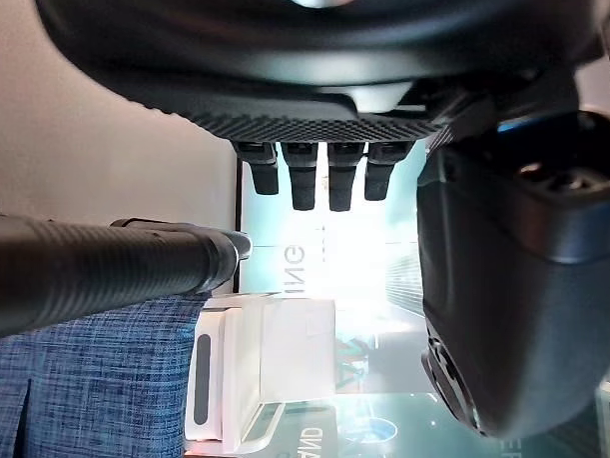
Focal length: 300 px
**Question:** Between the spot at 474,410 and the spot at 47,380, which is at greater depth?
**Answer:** The spot at 47,380

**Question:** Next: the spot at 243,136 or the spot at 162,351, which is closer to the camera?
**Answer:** The spot at 243,136

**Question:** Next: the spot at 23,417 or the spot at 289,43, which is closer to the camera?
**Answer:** The spot at 289,43

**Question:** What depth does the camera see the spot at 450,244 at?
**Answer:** Approximately 6.2 cm

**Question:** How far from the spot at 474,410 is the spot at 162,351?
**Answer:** Approximately 17.6 cm

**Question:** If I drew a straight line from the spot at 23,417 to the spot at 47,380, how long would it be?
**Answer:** Approximately 3.0 cm

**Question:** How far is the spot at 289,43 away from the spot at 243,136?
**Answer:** Approximately 4.2 cm

